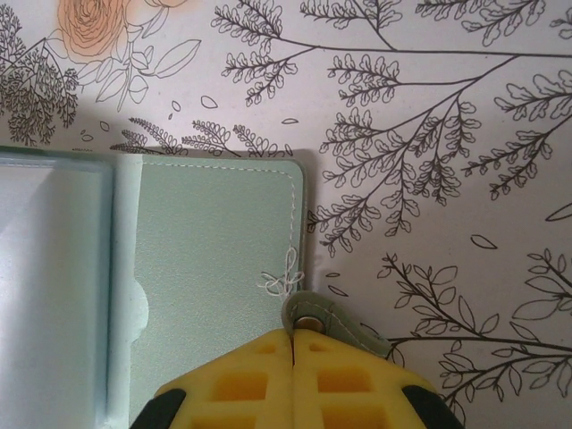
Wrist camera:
### how far away is the spot at pixel (439, 146) from the camera in this shot
Give it in cm. Leave out the unit.
8.3

### Tell me the distance from the camera to the spot at pixel (231, 206). Give it in cm. Leave out the unit.
10.2

### For this image, determine the depth of the spot at pixel (92, 147). Give it in cm. Leave out the unit.
13.2

### Is the spot at pixel (424, 220) nearer than 3.5 centimetres to the camera or not? (yes/no)
no

### What's the distance from my viewpoint to the spot at pixel (316, 319) in cm? Leave out the unit.
9.4

### Compare the spot at pixel (354, 298) with the spot at pixel (28, 84): which one is closer to the camera?
spot at pixel (354, 298)

